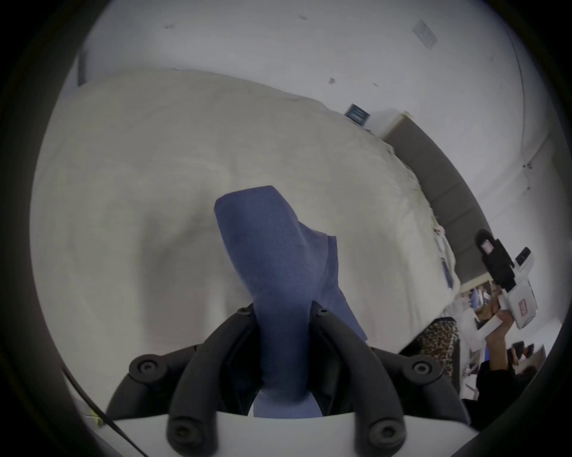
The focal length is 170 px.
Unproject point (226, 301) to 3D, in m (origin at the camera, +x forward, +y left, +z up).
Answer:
(0.180, 0.071, -0.086)

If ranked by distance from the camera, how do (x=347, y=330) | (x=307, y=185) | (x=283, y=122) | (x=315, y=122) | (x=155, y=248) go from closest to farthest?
(x=347, y=330)
(x=155, y=248)
(x=307, y=185)
(x=283, y=122)
(x=315, y=122)

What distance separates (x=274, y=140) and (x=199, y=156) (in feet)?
0.628

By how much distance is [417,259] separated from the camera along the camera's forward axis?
44.8 centimetres

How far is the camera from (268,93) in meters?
0.581

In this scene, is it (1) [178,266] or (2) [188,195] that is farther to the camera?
(2) [188,195]

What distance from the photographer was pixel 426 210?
682 mm

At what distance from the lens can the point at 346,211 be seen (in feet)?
1.195

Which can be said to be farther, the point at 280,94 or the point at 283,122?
the point at 280,94

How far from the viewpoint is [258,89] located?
0.568m

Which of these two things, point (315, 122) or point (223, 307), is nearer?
point (223, 307)

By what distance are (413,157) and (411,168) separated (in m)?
0.079

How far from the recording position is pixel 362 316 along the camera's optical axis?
0.256 m

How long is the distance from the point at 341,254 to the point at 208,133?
0.361m

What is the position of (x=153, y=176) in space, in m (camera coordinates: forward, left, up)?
(0.201, 0.206, 0.082)

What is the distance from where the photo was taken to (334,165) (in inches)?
17.31

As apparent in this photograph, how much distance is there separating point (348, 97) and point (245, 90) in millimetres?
720

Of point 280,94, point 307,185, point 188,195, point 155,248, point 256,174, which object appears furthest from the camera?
point 280,94

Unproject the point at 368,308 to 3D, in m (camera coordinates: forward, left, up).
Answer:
(0.270, -0.155, -0.150)

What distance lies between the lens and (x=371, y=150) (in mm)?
699

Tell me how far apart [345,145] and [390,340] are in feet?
2.102

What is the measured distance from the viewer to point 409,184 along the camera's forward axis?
0.743 meters

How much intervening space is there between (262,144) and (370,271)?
361 mm
